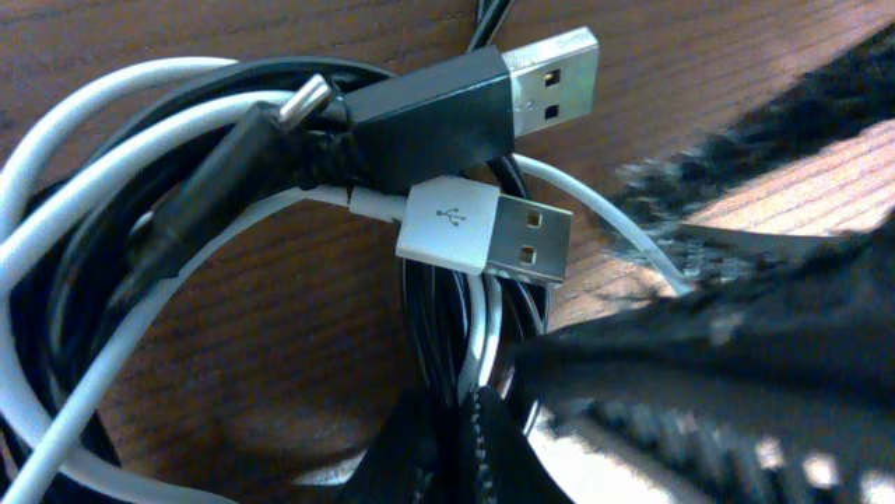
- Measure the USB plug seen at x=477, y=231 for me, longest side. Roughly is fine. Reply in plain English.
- That's around 3cm.
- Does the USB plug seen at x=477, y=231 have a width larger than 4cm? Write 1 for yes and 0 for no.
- 0
